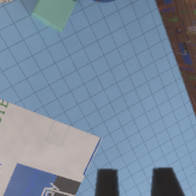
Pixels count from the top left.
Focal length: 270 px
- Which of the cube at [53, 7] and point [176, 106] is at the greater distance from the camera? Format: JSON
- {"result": "point [176, 106]"}
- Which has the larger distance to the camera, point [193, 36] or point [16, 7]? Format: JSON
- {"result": "point [193, 36]"}
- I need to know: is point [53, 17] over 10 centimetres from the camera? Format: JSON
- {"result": true}
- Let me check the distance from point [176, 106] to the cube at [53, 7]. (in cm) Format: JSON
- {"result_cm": 16.1}
